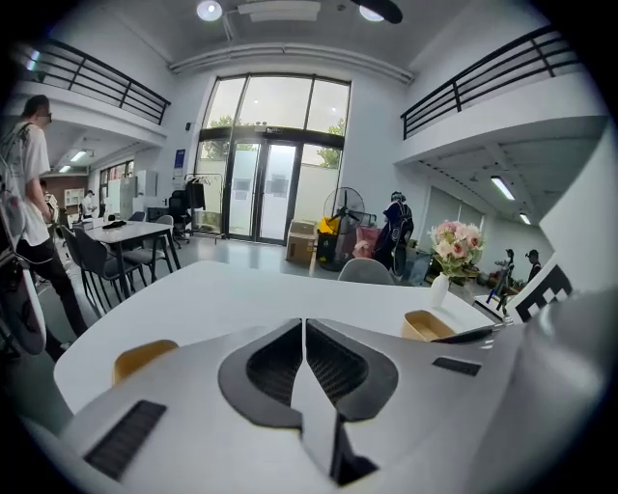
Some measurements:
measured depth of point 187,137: 96 in
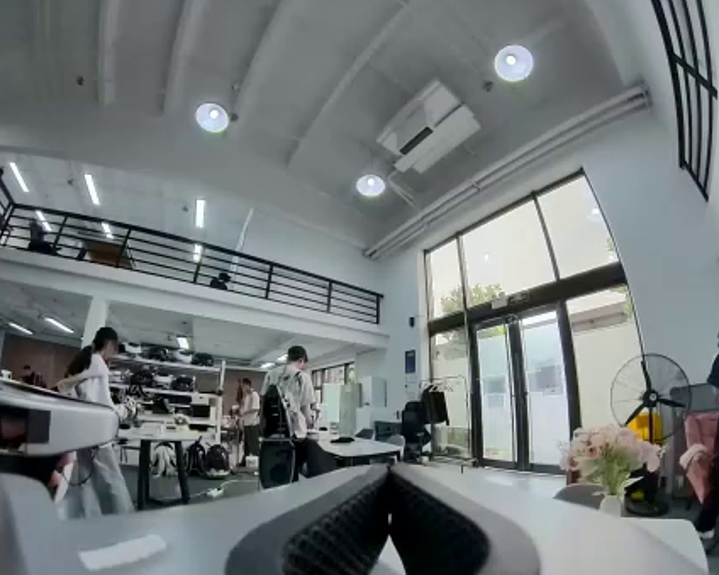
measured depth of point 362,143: 197 in
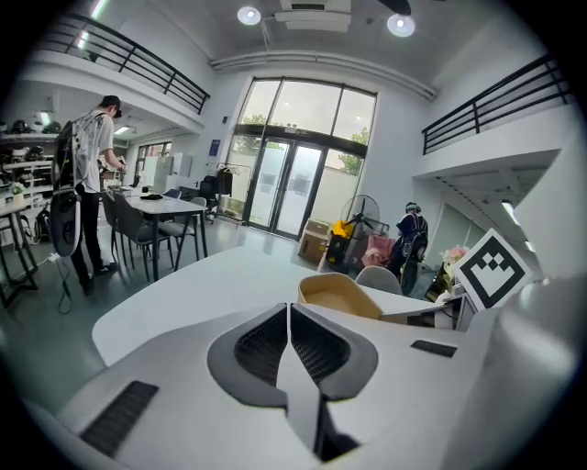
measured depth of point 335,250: 115 in
